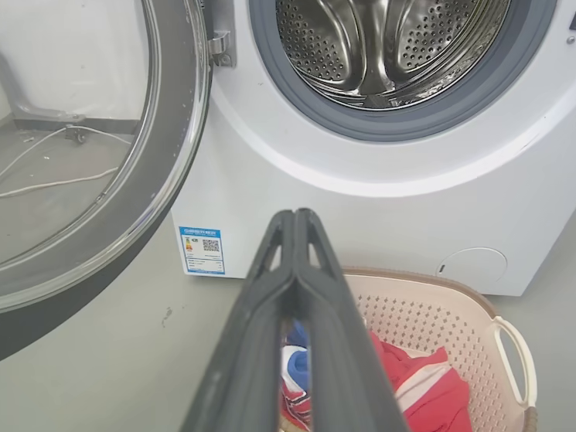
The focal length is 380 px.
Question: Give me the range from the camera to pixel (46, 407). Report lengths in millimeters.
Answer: 555 millimeters

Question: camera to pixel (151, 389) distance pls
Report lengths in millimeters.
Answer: 574 millimeters

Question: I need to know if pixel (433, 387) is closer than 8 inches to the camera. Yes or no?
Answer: no

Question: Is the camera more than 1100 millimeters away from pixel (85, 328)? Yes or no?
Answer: no

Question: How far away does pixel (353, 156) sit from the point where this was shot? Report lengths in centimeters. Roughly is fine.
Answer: 53 centimeters

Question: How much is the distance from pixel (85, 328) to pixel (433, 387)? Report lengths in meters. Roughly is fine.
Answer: 0.56 meters

